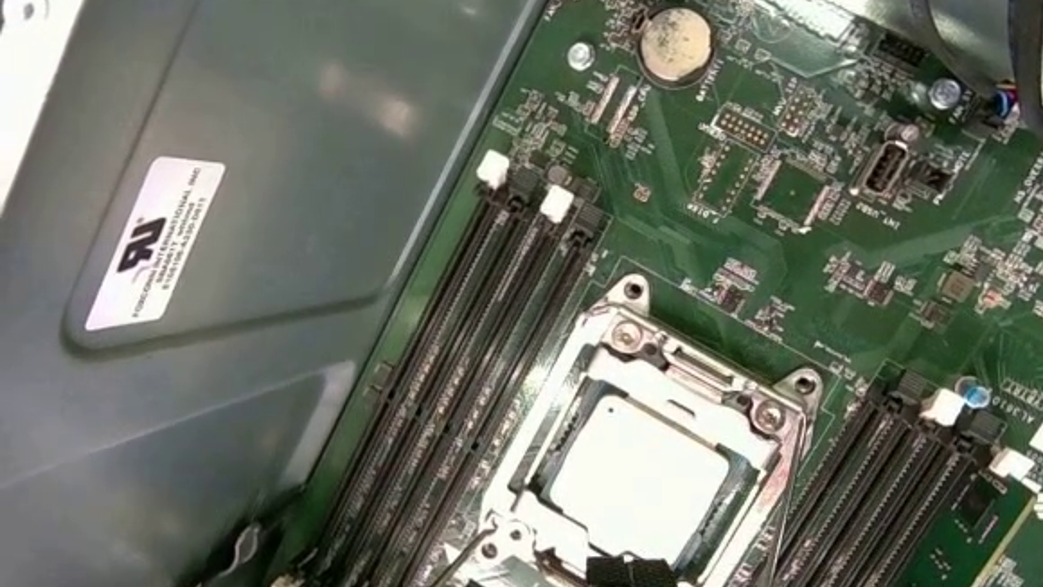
(1) Distance, the coin battery at [673, 45] to the cpu cover at [705, 357]? No need to be exact.
Solution: 9 cm
(2) Say the depth of the cpu cover. No need to be exact.
Solution: 20 cm
(3) Hey, how wide's the coin battery? No need to be exact.
Solution: 2 cm
(4) So how far away from us is the coin battery in this picture? No need to be exact.
Solution: 20 cm
